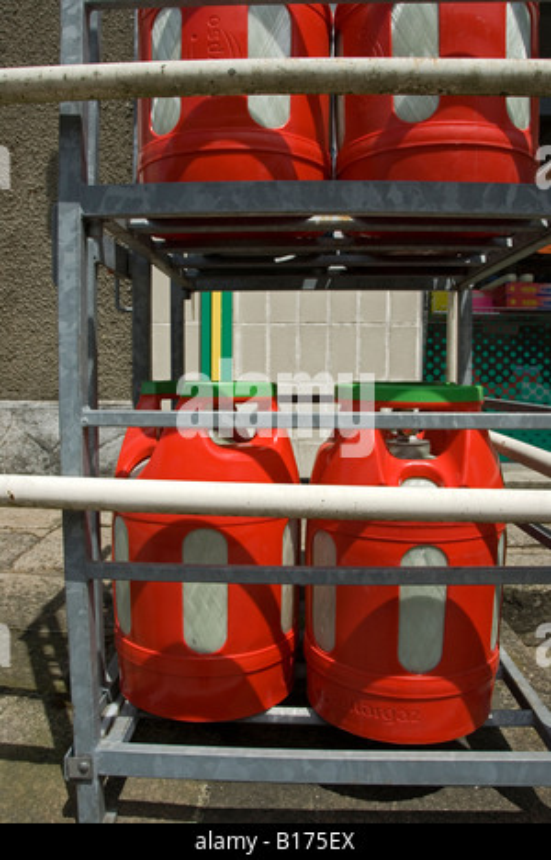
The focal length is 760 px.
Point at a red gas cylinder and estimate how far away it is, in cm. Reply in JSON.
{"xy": [404, 623], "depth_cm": 118.9}
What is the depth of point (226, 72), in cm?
96.2
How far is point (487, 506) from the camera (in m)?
0.910
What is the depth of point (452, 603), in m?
1.195
